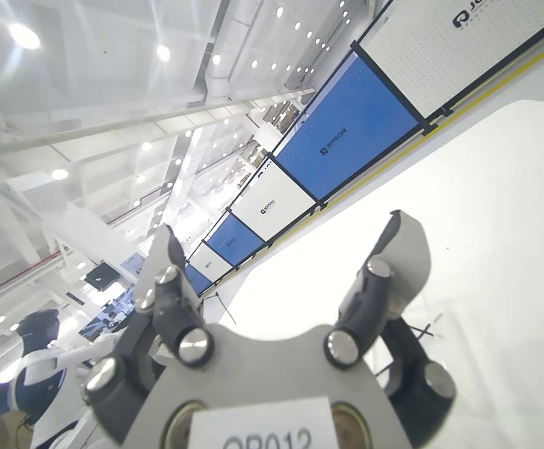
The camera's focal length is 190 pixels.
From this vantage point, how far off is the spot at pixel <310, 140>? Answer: 1.97 m
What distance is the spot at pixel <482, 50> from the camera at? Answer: 1.01 m
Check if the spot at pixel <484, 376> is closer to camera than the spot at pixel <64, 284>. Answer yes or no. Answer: Yes
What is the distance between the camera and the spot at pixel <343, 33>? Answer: 4.58 m
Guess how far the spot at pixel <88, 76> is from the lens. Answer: 2.76 m
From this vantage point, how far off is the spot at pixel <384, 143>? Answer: 1.70 m
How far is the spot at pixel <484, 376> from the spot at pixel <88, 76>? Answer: 4.41 m
